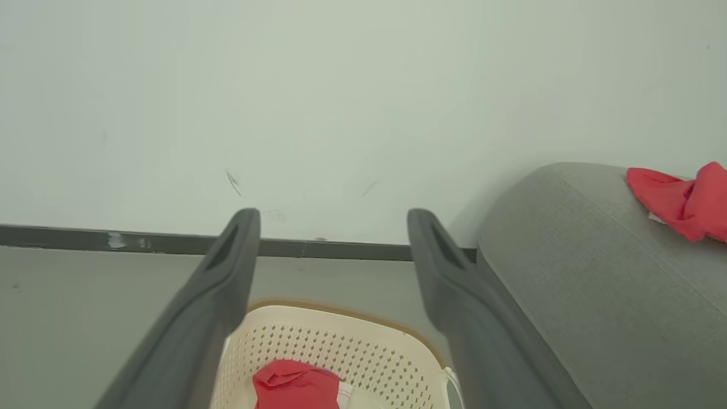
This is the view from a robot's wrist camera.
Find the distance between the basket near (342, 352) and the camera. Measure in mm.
Approximately 552 mm.
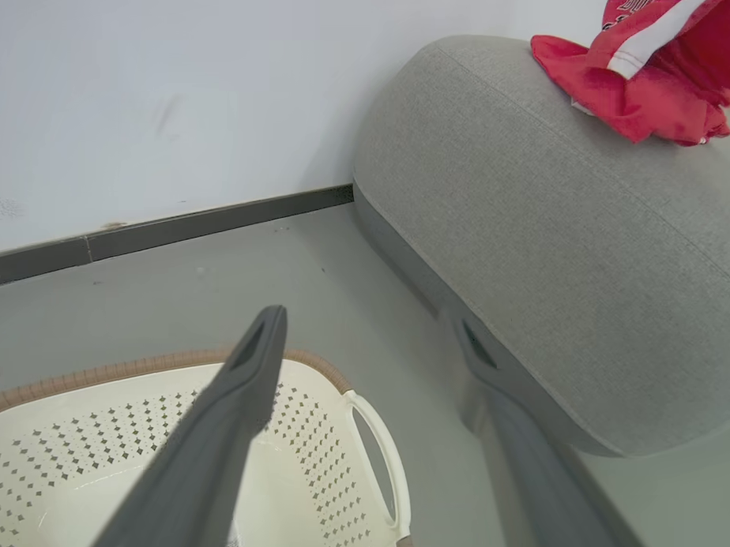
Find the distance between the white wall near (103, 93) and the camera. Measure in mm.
Approximately 355 mm.
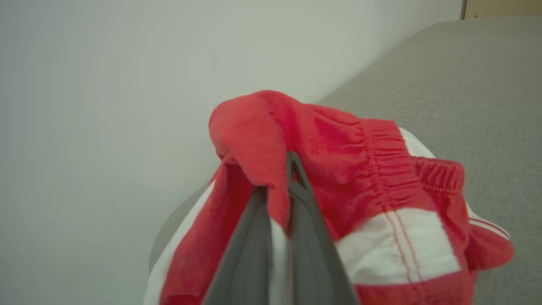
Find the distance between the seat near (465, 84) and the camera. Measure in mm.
Approximately 314 mm.
